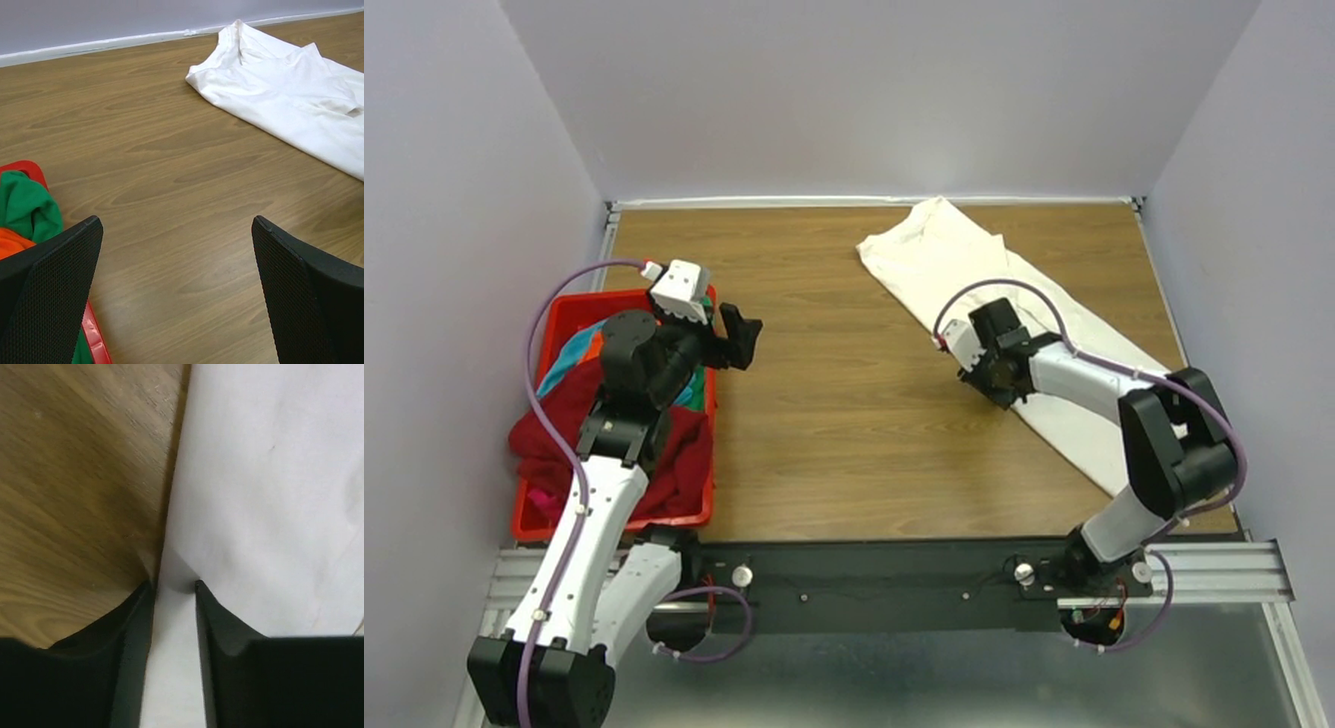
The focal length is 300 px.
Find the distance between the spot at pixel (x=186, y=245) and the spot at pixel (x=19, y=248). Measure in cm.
19.8 cm.
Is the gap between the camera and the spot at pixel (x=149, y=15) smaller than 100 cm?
Yes.
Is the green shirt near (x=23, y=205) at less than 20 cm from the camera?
No.
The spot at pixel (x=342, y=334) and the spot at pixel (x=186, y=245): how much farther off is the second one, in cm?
33.4 cm.
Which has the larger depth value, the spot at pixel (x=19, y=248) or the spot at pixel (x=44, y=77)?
The spot at pixel (x=44, y=77).
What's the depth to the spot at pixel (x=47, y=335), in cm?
9.4 cm.
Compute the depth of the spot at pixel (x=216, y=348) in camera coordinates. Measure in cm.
34.0 cm.
